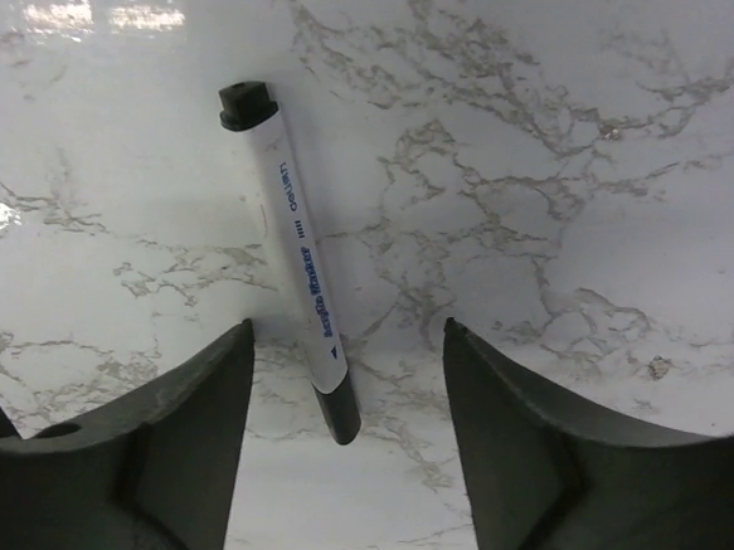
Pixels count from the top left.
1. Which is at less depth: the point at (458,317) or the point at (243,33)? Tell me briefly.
The point at (243,33) sits closer.
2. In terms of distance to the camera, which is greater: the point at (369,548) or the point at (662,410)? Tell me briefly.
That would be the point at (369,548).
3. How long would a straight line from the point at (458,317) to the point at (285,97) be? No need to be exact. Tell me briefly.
Looks like 3 in.
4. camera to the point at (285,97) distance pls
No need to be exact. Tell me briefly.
The point at (285,97) sits about 4 in away.
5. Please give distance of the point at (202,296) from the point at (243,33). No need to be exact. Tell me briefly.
3 in
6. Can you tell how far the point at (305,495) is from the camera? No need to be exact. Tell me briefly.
Depth: 8 in.
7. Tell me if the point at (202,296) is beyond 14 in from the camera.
No
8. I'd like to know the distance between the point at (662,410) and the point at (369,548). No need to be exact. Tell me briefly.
About 6 in, straight-line.
